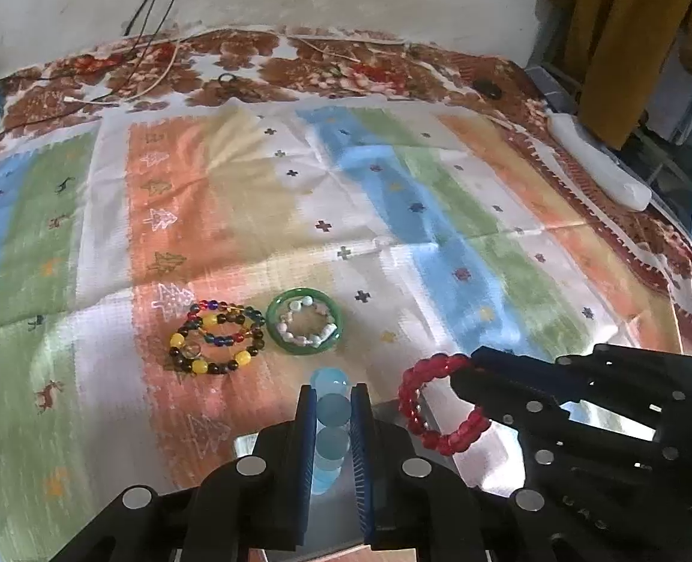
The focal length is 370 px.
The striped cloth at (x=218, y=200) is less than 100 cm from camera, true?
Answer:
Yes.
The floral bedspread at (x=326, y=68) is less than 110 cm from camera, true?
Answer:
Yes.
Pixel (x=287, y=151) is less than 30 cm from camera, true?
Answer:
No.
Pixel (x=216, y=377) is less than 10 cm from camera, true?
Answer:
No.
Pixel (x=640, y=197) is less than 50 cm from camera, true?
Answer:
No.
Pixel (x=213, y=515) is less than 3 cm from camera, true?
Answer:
No.
